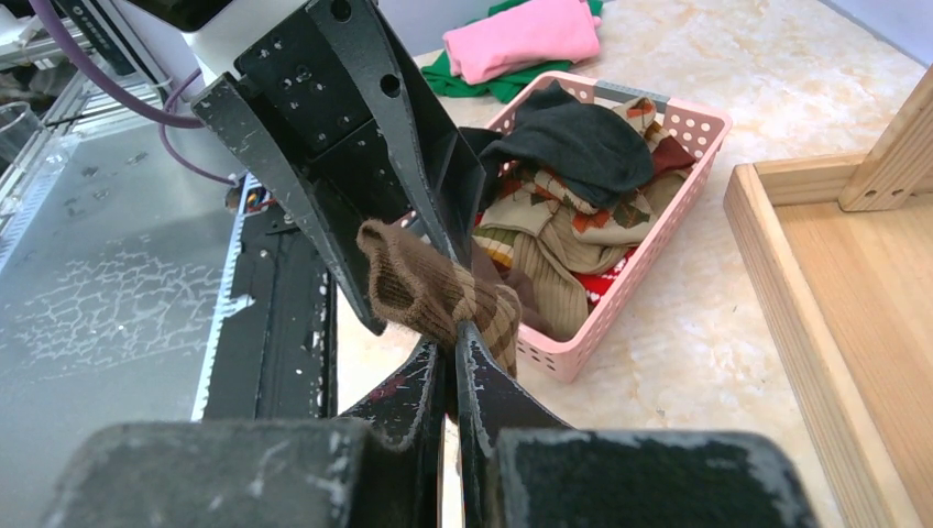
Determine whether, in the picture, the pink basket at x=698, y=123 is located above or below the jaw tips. above
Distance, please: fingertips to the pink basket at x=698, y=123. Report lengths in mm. 409
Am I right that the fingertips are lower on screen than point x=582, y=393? no
